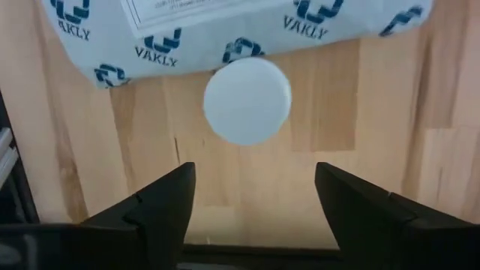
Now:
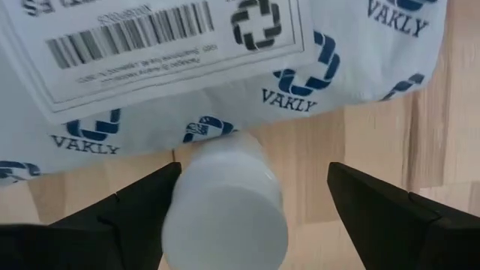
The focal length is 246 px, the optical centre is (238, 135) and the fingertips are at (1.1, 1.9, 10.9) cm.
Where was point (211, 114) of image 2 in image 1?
[245, 36]
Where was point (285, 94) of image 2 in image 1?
[301, 21]
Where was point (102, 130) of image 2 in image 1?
[167, 45]
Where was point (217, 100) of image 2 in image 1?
[249, 24]
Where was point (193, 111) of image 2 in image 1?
[232, 33]
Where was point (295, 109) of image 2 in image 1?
[310, 35]
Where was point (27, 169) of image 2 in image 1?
[117, 73]
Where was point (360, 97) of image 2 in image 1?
[364, 26]
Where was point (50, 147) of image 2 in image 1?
[133, 55]
